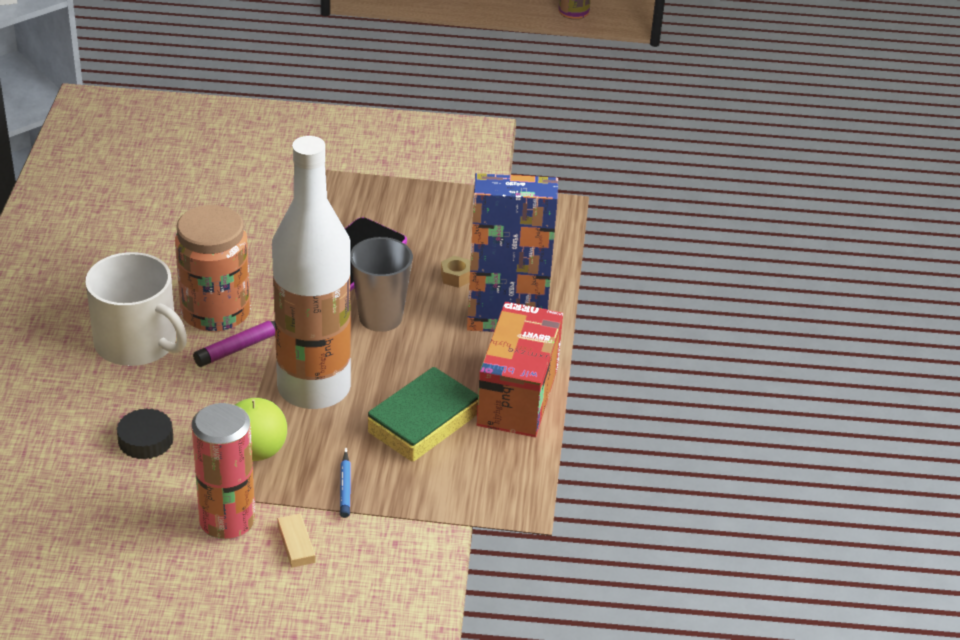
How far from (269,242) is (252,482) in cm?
44.4

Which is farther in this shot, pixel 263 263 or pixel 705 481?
pixel 705 481

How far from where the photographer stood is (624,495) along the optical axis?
8.932ft

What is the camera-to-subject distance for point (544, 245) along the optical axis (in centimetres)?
186.5

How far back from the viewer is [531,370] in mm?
1785

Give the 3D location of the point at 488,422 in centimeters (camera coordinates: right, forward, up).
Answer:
(0.9, 182.3, -10.4)

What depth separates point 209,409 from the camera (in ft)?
5.383

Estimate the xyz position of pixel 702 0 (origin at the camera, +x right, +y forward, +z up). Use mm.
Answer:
(480, 3870, 689)

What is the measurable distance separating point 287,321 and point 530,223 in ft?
0.894

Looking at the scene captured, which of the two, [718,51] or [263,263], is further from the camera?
[718,51]

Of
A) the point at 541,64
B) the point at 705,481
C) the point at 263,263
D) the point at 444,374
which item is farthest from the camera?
the point at 541,64

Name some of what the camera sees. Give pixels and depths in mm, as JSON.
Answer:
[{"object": "can", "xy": [223, 470], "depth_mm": 1636}, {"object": "marker", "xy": [234, 343], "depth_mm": 1889}]

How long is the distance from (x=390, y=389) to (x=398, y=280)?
11.6 cm

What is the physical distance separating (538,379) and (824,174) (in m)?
1.754

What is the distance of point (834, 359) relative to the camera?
117.51 inches

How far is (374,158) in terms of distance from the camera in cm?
218.6

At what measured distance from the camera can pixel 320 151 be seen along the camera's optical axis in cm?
166.7

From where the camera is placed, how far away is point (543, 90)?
3.571m
